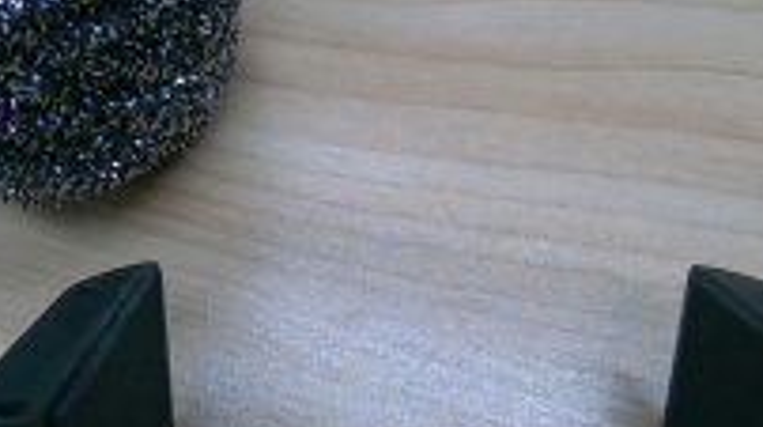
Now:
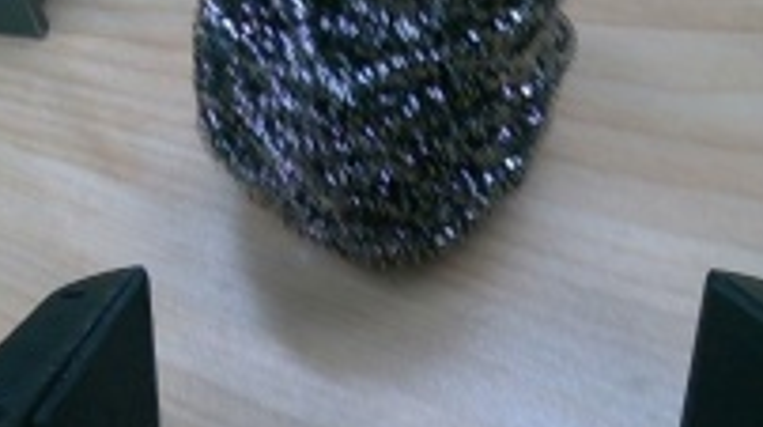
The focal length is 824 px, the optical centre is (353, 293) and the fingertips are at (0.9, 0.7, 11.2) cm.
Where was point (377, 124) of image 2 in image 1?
out of view
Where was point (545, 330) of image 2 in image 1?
[250, 269]
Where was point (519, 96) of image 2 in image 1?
[176, 1]
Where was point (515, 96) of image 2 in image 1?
[170, 1]
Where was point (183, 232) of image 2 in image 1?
out of view
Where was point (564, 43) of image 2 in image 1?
out of view
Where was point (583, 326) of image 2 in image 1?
[292, 261]
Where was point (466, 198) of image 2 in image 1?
[129, 123]
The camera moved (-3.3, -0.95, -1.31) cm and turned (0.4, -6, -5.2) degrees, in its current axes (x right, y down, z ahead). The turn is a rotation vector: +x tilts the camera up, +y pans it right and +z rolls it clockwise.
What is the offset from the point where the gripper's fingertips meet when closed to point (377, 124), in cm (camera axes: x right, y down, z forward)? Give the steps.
Same point in image 1: out of view, so can't triangulate
Estimated depth: about 10.8 cm
Right of the camera = (x - centre x) * depth / focal length = (377 - 353) * 10.8 / 824 = 0.3 cm
Down from the camera = (y - centre y) * depth / focal length = (124 - 293) * 10.8 / 824 = -2.2 cm
Offset = (right, down, depth) - fingertips = (0.3, -2.2, 10.8) - (0.9, 0.7, 11.2) = (-0.6, -2.9, -0.4) cm
Between the fingers? no
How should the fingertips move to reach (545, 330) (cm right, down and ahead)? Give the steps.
Same point in image 1: (250, 269)
Lens distortion: small
With the camera's turn undone = (250, 269) rotated by (-0.4, 6, 5.2) degrees = (339, 270)
Disparity in x = 339 - 545 = -206 px
Pixels from centre = 339 - 353 = -14 px
Depth = (focal length * move right - pixels from centre * move ahead) / disparity = (824 * (-3.3) - (-14) * (-1.31)) / (-206) = (-2719.2 - 18.34) / (-206) = -2737.54 / (-206) = 13.3 cm
Right of the camera = (x - centre x) * depth / focal length = (545 - 353) * 13.3 / 824 = 3.1 cm
Down from the camera = (y - centre y) * depth / focal length = (330 - 293) * 13.3 / 824 = 0.6 cm
Offset = (right, down, depth) - fingertips = (3.1, 0.6, 13.3) - (0.9, 0.7, 11.2) = (2.2, -0.1, 2.1) cm
Between the fingers? no
